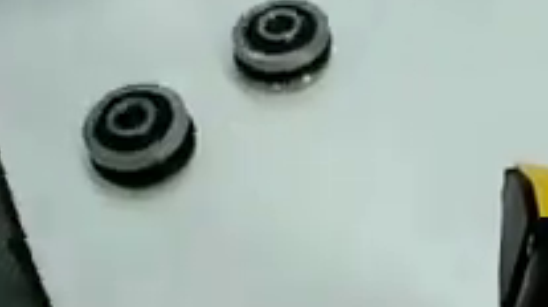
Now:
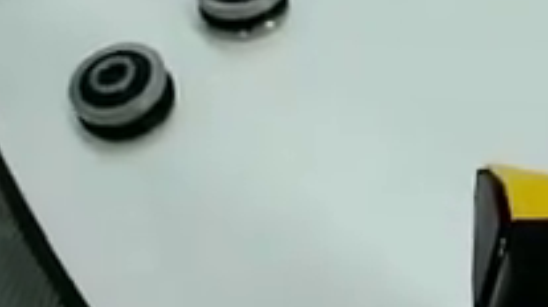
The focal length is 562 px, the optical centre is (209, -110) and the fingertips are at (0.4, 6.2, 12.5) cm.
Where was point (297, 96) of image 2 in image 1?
[325, 149]
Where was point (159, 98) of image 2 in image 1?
[178, 146]
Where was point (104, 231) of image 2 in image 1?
[109, 274]
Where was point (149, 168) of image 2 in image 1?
[161, 216]
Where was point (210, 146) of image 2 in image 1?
[228, 196]
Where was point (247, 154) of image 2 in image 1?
[266, 206]
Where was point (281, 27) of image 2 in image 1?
[319, 81]
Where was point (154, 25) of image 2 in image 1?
[183, 65]
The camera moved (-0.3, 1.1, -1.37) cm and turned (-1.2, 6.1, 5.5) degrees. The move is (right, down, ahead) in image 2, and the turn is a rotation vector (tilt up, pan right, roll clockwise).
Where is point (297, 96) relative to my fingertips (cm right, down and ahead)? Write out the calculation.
Match in image 1: (325, 149)
Lens distortion: too large to triangulate
Depth ≈ 20.5 cm
Right of the camera ≈ 3.4 cm
Down from the camera ≈ 8.0 cm
From the fingertips = (right, down, depth) − fingertips = (3.4, 8.0, 20.5) − (0.4, 6.2, 12.5) = (3.0, 1.8, 8.0) cm
If I closed now, would that point be between the fingertips? no
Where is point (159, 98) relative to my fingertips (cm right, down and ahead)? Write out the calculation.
Match in image 1: (178, 146)
Lens distortion: too large to triangulate
Depth ≈ 20.6 cm
Right of the camera ≈ -1.9 cm
Down from the camera ≈ 8.0 cm
From the fingertips = (right, down, depth) − fingertips = (-1.9, 8.0, 20.6) − (0.4, 6.2, 12.5) = (-2.3, 1.8, 8.1) cm
If I closed now, would that point be between the fingertips? no
